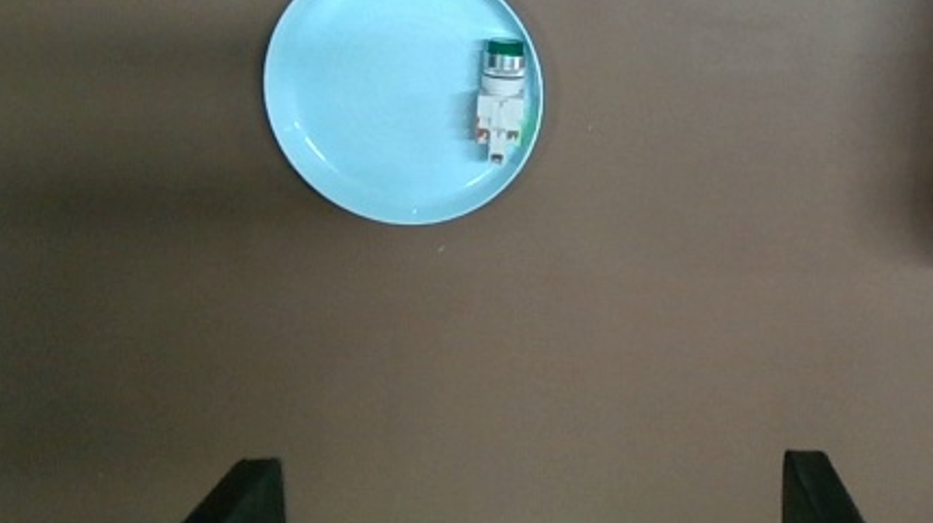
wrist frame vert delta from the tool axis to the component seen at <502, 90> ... Up 7.0 cm.
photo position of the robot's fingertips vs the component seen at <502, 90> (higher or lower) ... Lower.
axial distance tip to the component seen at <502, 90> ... 39.3 cm.
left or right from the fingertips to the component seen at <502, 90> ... Left.
